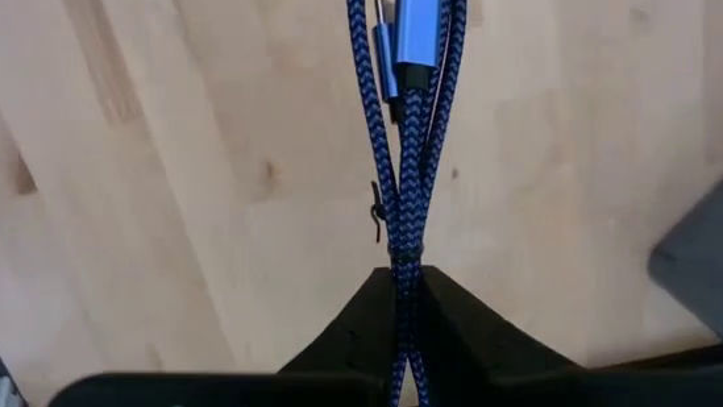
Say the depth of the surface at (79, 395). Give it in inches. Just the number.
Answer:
1.4
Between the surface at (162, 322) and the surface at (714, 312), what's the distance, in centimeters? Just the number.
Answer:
39.2
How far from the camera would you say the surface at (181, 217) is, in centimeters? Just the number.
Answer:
30.8
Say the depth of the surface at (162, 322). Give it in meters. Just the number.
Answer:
0.331
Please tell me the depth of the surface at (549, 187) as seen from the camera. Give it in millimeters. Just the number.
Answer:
310
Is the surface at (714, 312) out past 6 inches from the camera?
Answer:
yes
